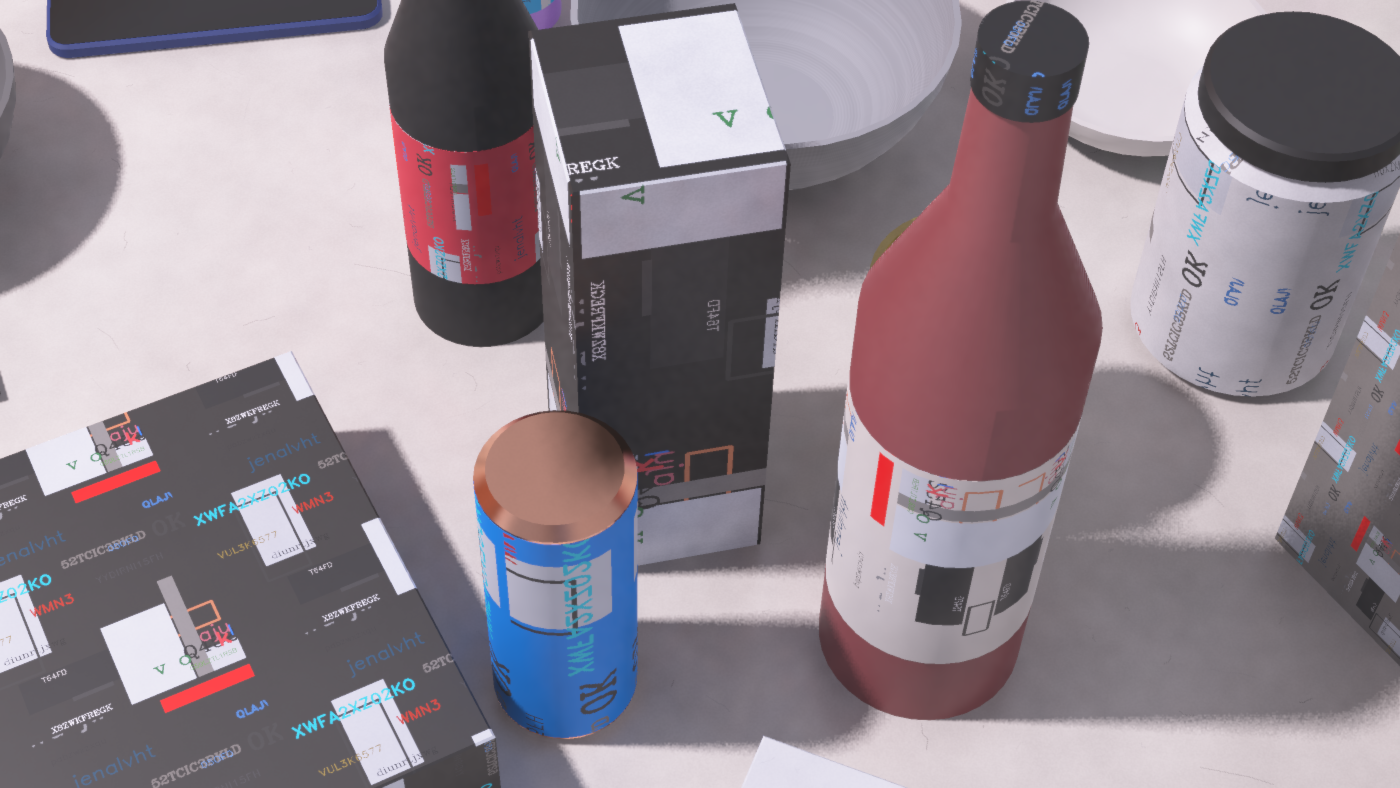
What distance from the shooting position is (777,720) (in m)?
0.794

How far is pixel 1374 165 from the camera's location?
0.791 meters

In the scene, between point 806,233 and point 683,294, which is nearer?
point 683,294

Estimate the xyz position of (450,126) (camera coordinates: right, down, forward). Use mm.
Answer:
(-92, -99, 799)

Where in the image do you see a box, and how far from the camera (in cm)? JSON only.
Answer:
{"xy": [664, 259], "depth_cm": 69.7}

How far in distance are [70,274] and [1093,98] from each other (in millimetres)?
462

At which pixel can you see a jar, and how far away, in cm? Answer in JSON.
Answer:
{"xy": [1270, 203], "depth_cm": 80.0}

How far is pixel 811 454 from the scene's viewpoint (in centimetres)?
87.0

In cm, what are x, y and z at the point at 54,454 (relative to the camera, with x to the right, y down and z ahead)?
(-23.7, 2.2, 79.5)

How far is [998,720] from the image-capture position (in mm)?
796

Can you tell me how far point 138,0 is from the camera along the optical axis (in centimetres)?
101.4

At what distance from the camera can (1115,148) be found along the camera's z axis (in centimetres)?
94.7

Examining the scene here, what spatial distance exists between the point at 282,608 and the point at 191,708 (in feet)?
0.157

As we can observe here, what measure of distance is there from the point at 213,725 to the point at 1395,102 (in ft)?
1.572

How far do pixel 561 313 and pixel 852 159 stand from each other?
0.656 feet

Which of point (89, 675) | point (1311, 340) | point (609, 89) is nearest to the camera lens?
point (609, 89)

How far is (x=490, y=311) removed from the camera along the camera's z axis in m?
0.882

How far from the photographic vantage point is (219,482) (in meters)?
0.789

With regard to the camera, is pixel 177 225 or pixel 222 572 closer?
pixel 222 572
